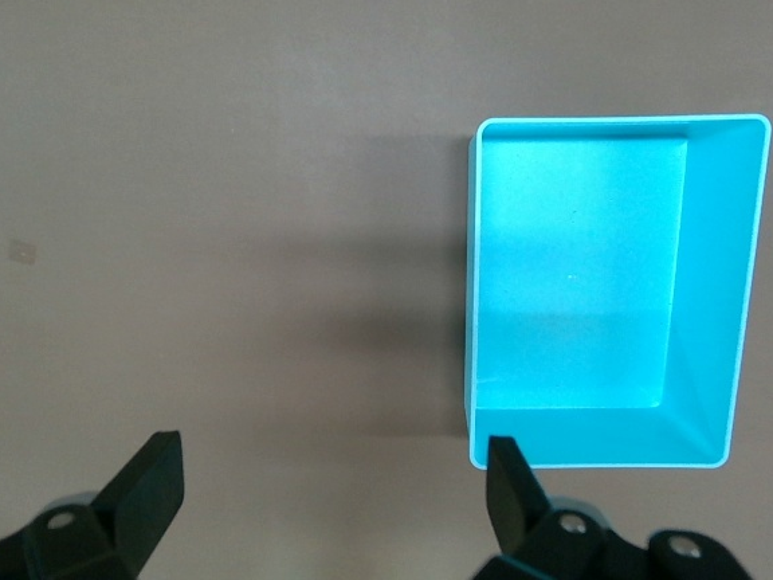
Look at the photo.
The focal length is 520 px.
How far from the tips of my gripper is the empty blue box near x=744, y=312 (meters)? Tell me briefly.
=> Straight-line range from the fingertips to the empty blue box near x=744, y=312: 0.435 metres.
